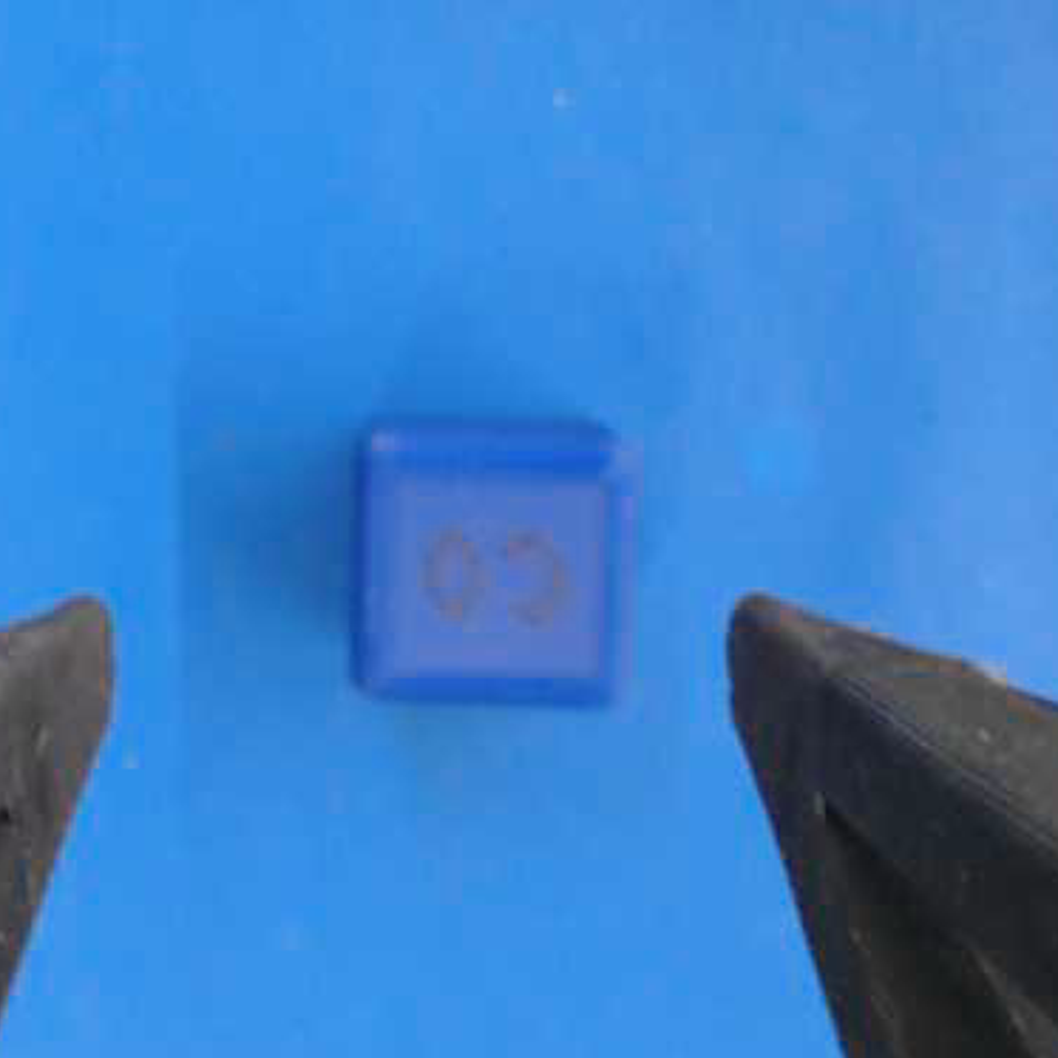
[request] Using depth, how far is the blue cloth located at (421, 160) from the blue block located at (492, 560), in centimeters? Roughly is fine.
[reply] 8 cm
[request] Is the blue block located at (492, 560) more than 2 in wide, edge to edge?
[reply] no
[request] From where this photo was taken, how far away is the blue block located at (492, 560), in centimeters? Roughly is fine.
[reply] 27 cm
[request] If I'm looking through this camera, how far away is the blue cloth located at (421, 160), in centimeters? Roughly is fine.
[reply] 30 cm
